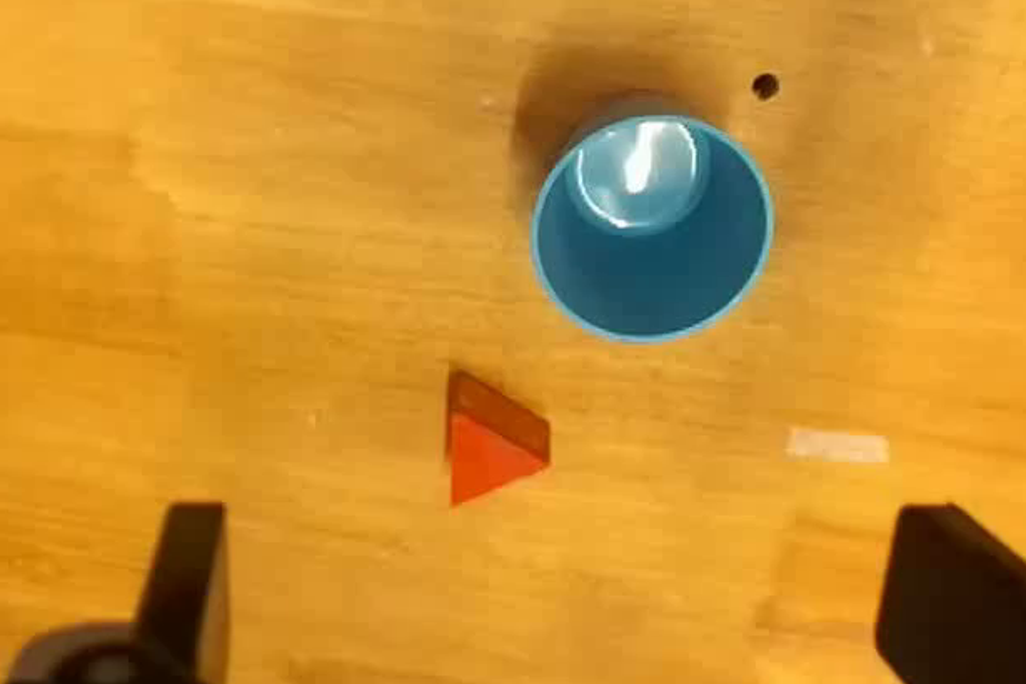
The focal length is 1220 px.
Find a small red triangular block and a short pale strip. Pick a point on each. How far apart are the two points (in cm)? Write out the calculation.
Small red triangular block: pixel (492, 444), depth ≈ 50.6 cm
Short pale strip: pixel (836, 447), depth ≈ 52.2 cm
Difference across the image ≈ 14.9 cm
Depth difference = 52.2 - 50.6 = 1.6 cm
Distance = sqrt(difference across the image^2 + depth difference^2) = sqrt(14.9^2 + 1.6^2) = 15.0 cm
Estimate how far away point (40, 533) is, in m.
0.614
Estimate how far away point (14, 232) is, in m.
0.544
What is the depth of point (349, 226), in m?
0.514
